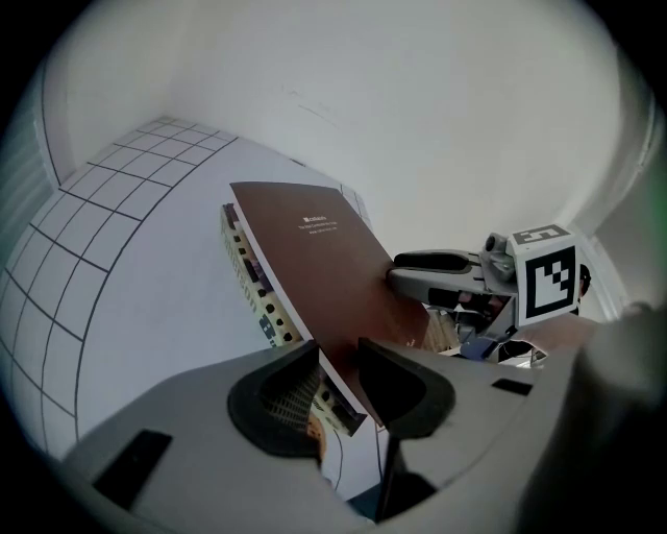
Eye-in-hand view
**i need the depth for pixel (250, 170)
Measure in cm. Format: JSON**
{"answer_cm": 24.5}

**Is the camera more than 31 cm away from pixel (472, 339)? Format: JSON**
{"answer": false}

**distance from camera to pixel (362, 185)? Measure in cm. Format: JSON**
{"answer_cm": 43.5}

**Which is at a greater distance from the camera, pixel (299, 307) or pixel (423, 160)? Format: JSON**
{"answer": "pixel (423, 160)"}

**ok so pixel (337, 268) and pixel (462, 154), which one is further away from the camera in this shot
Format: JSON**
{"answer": "pixel (462, 154)"}

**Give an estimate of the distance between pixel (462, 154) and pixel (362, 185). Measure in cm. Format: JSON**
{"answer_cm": 33.7}

